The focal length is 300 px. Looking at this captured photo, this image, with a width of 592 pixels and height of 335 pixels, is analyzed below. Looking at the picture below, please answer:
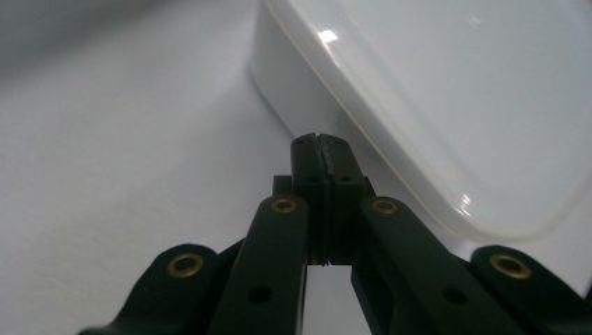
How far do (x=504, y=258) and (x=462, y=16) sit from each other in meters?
0.186

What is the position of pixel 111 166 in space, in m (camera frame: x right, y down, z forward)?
(-0.071, 0.000, 0.117)

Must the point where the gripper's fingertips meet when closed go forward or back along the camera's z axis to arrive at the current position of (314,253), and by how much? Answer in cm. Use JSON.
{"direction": "back", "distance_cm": 2.7}

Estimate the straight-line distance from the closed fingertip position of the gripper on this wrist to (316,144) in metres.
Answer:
0.016

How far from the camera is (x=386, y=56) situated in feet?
0.544

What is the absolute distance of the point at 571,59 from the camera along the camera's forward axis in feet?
0.695

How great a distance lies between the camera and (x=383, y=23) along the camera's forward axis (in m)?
0.171

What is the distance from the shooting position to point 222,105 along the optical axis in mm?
134

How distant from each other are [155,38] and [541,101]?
0.752 ft

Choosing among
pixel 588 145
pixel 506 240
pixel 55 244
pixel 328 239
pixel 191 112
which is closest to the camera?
pixel 328 239

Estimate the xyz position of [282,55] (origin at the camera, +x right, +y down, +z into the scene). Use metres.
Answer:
(-0.006, -0.055, 0.147)

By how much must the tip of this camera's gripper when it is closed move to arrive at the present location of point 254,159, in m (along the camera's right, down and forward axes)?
(-0.028, -0.010, 0.020)

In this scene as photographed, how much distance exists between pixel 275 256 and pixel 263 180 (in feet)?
0.239

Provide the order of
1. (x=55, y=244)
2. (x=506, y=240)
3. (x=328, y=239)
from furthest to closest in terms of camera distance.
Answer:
1. (x=506, y=240)
2. (x=55, y=244)
3. (x=328, y=239)

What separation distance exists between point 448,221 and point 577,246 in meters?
0.093

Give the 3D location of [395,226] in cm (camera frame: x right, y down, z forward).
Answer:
(2.3, 1.4, 6.9)

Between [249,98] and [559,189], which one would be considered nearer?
[249,98]

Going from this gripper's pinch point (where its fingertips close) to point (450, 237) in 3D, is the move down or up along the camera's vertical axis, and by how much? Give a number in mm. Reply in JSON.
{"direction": "down", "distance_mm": 29}

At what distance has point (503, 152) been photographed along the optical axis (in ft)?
0.567

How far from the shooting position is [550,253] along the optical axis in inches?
6.53

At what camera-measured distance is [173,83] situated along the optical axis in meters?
0.130

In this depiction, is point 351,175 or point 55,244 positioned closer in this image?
point 351,175

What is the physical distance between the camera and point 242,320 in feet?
0.154

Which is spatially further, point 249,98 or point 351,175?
point 249,98

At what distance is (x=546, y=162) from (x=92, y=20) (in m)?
0.251

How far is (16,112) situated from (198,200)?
7.4cm

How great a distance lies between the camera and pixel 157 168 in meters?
0.121
